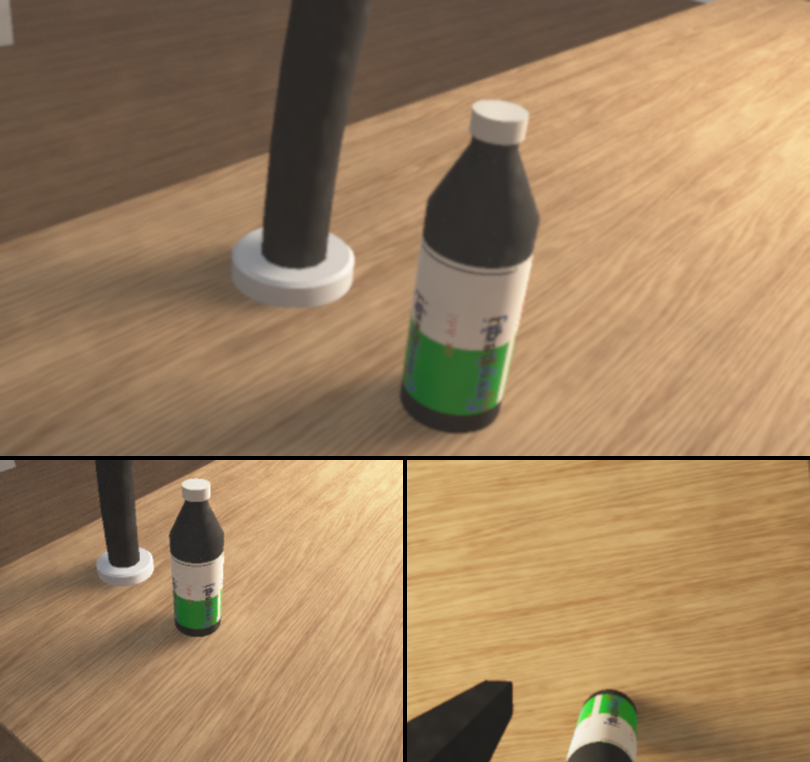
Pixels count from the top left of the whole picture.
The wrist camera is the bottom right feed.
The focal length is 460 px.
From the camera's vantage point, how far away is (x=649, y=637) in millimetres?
508

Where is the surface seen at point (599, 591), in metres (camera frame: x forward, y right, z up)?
(0.500, -0.008, 0.022)

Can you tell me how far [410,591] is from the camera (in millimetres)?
516

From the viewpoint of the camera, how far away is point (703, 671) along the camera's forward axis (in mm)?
513

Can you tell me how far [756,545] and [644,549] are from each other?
119 millimetres

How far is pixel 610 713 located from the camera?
468 mm

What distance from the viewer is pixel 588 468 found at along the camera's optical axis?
47.1 centimetres

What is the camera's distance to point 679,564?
0.487 meters

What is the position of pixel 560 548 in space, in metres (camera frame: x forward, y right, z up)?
(0.492, -0.050, 0.067)

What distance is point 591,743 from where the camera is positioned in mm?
412

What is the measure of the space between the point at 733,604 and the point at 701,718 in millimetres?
136

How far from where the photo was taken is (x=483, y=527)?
0.493m
